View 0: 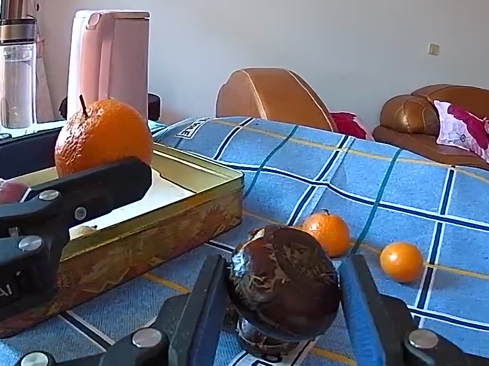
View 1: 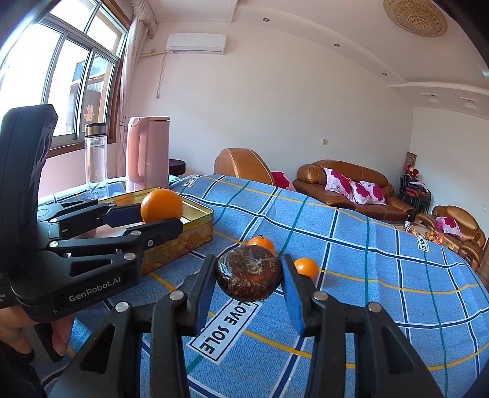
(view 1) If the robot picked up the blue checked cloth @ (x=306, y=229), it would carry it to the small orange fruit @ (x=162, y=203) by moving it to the left in the frame.
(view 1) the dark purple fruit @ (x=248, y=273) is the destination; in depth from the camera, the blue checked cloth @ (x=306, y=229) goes closer
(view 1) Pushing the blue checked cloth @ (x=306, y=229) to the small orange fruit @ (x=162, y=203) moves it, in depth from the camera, closer
